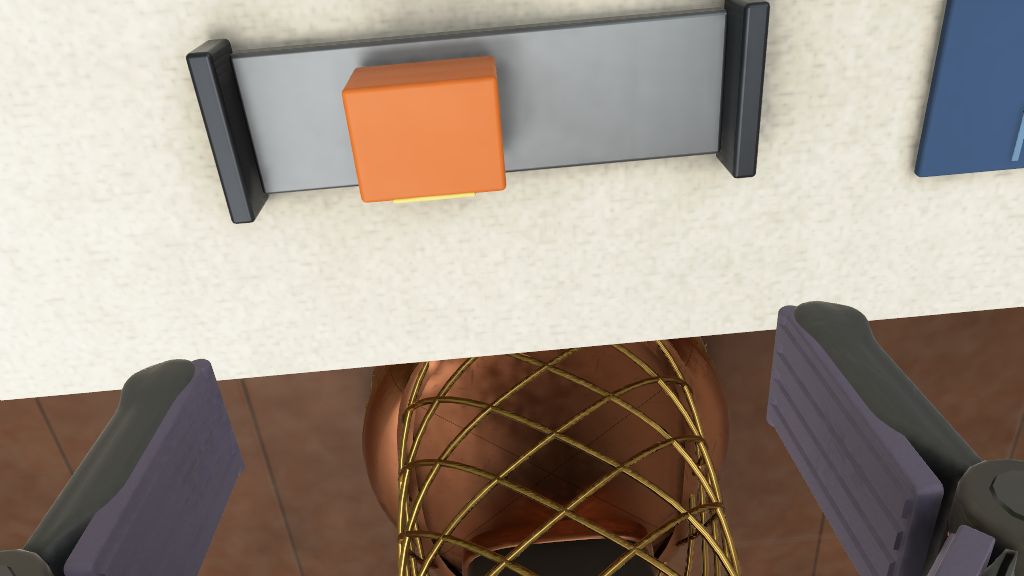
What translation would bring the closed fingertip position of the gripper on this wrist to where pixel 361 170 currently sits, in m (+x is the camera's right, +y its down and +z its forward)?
(-0.054, -0.061, 0.148)

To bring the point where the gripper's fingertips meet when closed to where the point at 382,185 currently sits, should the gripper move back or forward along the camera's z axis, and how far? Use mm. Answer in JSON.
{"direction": "forward", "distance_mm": 151}

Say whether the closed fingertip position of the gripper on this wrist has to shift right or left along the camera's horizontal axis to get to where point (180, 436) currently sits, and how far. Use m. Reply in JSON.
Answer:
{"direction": "left", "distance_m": 0.048}

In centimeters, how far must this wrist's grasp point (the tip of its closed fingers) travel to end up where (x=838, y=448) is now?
5.6

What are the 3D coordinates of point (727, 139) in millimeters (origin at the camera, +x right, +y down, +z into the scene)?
(91, -63, 319)

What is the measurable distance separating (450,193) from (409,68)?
50 mm

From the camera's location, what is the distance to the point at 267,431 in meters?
1.305

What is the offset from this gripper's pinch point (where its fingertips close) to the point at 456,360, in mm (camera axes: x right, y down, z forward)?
(-72, 80, 882)

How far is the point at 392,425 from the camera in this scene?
1067 millimetres

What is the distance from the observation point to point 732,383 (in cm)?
130.3

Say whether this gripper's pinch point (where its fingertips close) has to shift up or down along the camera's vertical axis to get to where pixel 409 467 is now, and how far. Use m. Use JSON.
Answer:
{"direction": "down", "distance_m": 0.200}

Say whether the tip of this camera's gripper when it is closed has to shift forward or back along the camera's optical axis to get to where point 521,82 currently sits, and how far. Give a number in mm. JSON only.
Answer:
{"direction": "forward", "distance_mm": 175}

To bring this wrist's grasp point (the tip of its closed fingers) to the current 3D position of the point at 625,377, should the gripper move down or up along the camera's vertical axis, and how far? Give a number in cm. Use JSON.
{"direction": "down", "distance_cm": 10.5}

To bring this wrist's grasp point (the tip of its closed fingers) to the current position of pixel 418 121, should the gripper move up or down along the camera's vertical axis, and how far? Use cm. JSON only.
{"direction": "up", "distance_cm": 7.8}

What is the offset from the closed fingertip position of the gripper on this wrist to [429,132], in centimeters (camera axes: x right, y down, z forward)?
(-2.8, -7.4, 14.2)

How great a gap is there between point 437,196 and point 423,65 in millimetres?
51

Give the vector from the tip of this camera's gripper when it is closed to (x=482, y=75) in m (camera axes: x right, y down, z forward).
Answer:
(-0.008, -0.093, 0.136)

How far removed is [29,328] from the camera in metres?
0.364

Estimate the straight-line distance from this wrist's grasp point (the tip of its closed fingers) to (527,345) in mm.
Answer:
248

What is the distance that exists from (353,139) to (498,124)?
0.053 metres
